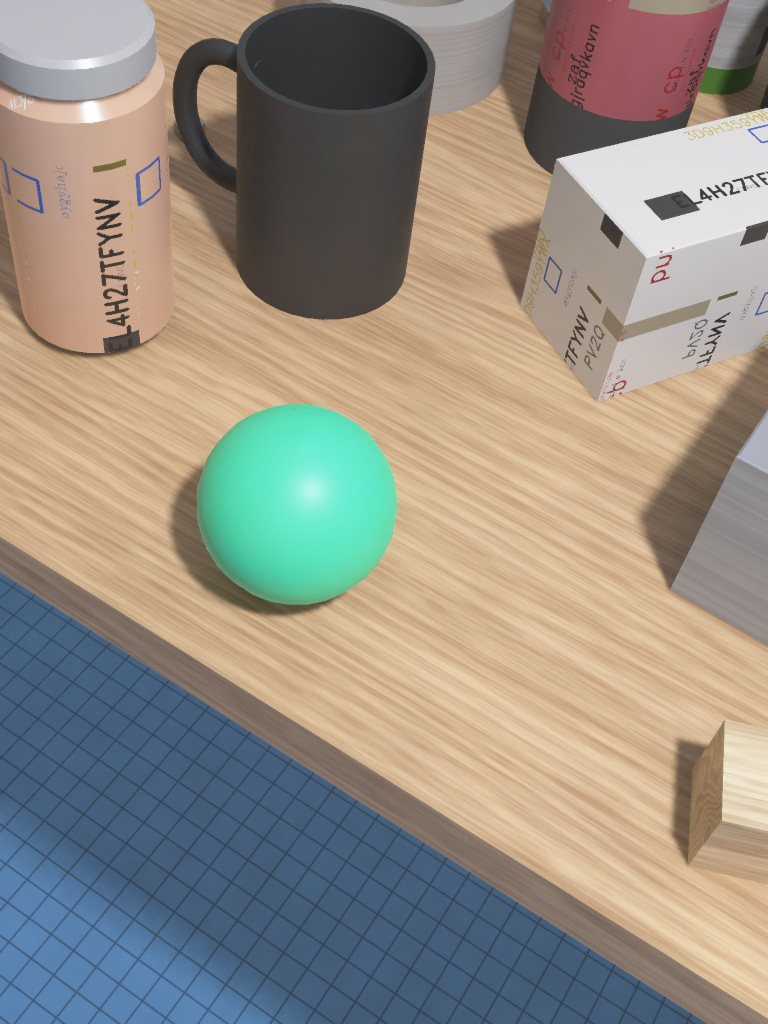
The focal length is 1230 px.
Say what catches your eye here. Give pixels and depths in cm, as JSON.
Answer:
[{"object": "mug", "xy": [317, 161], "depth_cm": 45.2}, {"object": "jar", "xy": [86, 170], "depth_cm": 41.4}]

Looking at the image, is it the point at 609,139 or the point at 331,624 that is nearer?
the point at 331,624

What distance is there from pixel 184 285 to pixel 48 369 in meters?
0.072

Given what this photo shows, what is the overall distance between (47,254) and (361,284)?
127 millimetres

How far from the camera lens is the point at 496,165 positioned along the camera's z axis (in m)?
0.592

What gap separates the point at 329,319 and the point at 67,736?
80.8 centimetres

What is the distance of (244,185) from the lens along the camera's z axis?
484 mm

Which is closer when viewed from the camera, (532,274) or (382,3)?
(532,274)

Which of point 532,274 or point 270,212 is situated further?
point 532,274

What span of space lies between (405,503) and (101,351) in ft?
0.442

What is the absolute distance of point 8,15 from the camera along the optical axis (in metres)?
0.398

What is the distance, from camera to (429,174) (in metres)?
0.582

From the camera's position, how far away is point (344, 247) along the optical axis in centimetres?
48.4

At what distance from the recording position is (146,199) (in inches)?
17.24

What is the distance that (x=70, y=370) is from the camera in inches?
18.96

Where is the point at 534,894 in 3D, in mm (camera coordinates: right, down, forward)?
(47, 120, 385)

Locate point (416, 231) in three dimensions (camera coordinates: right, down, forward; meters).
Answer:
(0.015, -0.127, 0.555)

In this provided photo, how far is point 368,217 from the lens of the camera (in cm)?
47.7
